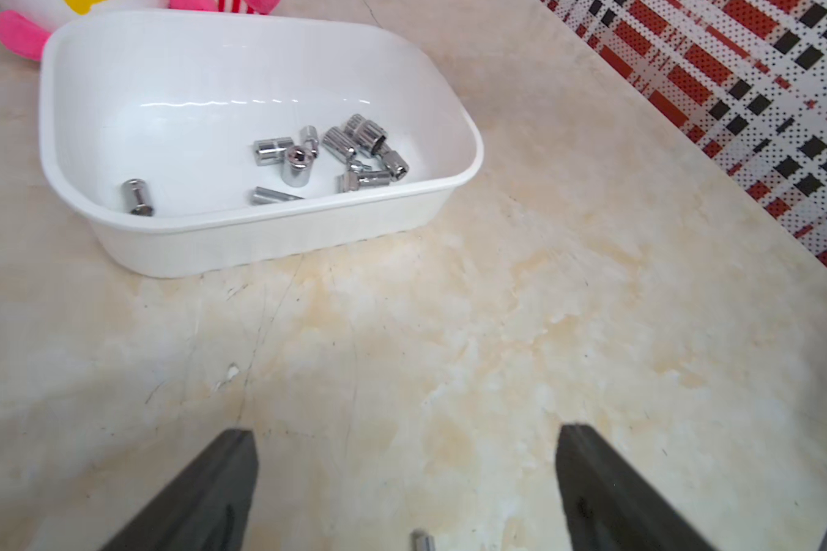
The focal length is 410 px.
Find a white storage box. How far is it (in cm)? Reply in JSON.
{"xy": [164, 87], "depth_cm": 29.0}
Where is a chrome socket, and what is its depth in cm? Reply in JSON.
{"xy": [131, 186], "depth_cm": 24.2}
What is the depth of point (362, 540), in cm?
19.0
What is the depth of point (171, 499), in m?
0.071
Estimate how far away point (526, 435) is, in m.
0.244
